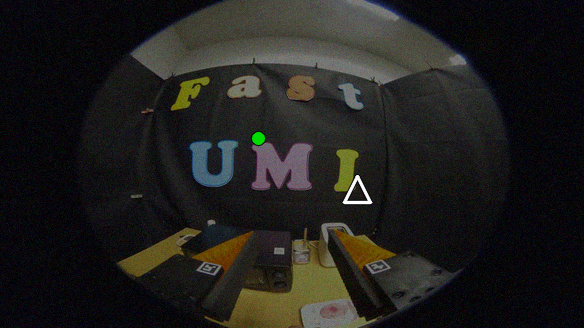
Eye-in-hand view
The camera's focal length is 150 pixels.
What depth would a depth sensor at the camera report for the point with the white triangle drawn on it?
35.5 inches
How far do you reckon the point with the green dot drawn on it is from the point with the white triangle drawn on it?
28.2 inches
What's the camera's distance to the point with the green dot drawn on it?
32.8 inches
